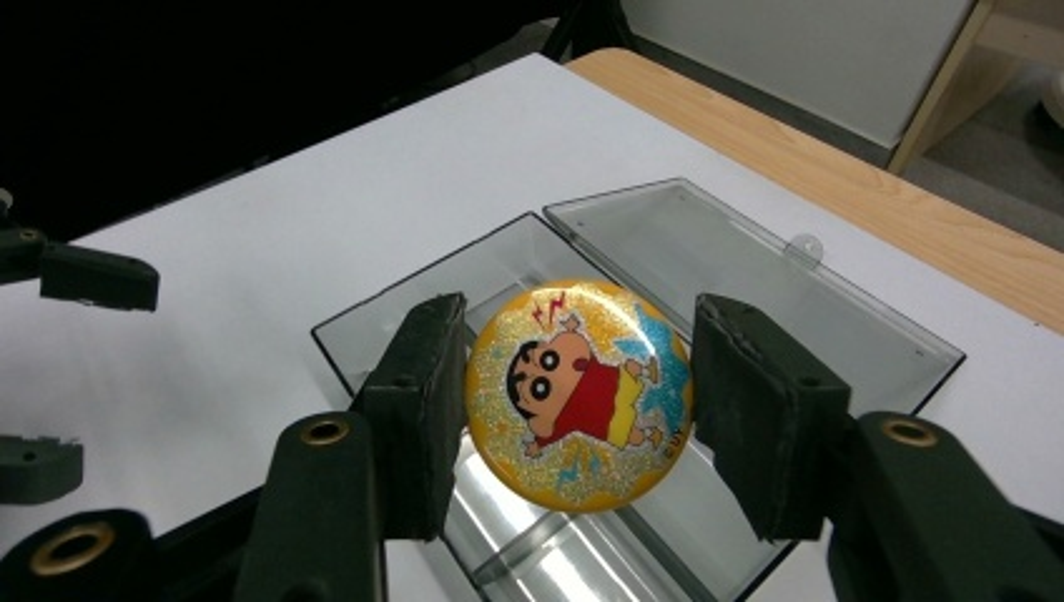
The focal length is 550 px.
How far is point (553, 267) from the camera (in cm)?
29.1
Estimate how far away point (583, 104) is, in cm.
42.8
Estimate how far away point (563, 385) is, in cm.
8.6
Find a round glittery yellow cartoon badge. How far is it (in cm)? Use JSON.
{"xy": [578, 372], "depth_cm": 8.7}
